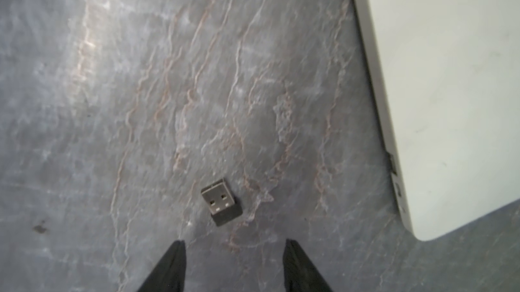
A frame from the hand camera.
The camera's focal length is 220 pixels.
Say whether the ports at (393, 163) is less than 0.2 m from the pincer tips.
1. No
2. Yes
2
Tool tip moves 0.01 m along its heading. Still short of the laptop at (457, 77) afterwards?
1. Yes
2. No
1
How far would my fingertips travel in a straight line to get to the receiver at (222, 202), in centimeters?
2.2 cm
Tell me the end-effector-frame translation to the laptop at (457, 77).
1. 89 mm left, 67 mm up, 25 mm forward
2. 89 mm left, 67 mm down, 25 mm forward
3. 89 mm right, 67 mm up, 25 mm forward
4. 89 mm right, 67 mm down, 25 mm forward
3
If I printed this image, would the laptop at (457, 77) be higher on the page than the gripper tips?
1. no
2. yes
2
